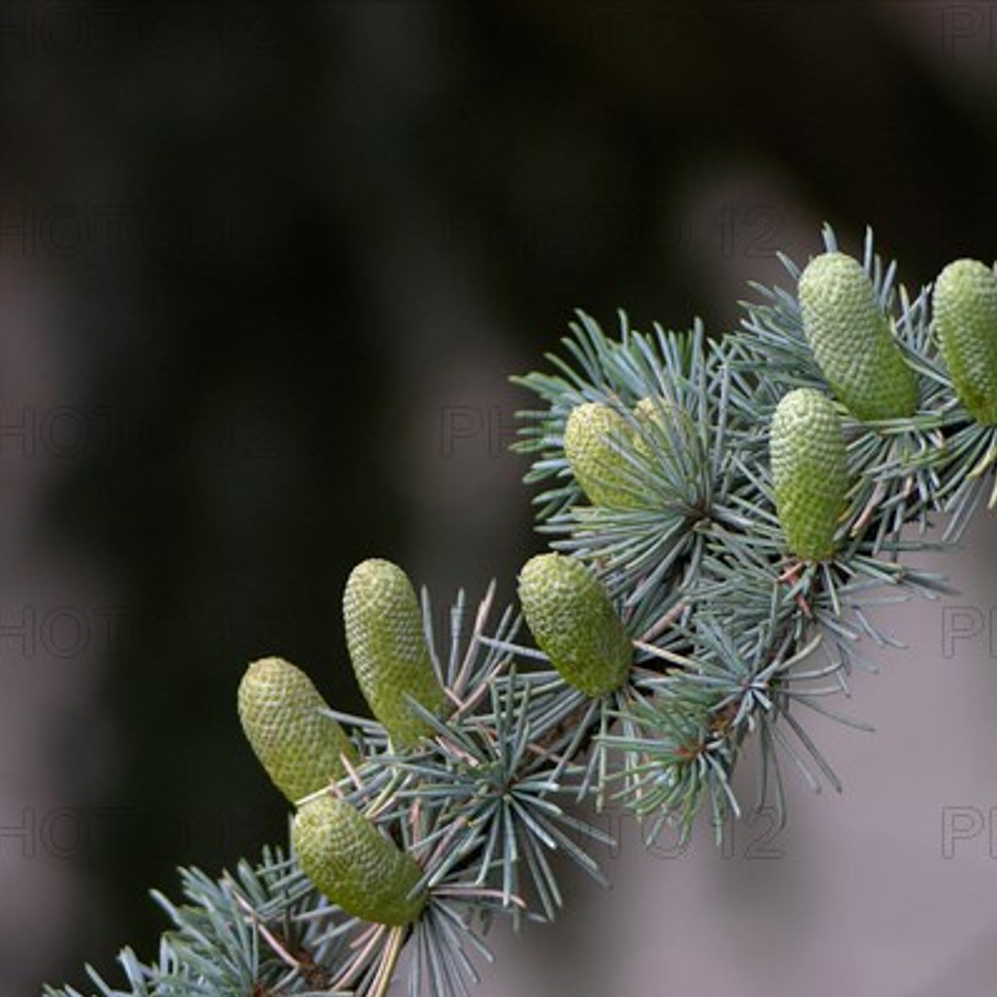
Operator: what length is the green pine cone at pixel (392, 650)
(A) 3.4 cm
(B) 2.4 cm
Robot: A
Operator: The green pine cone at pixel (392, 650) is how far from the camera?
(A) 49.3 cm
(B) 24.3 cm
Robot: A
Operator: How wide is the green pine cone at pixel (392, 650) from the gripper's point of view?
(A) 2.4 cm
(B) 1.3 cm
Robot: B
